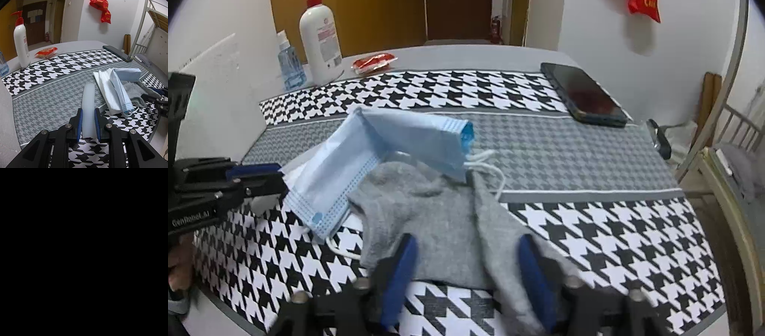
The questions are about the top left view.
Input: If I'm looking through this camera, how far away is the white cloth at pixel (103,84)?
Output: 16.1 centimeters
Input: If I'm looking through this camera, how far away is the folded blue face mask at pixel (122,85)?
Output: 13.8 centimeters
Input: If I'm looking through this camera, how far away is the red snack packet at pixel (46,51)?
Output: 24.9 centimeters
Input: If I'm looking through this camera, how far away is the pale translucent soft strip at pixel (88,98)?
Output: 14.8 centimeters
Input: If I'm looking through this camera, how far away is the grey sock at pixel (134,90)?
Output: 17.4 centimeters
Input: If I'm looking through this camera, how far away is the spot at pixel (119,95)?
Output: 13.1 centimeters
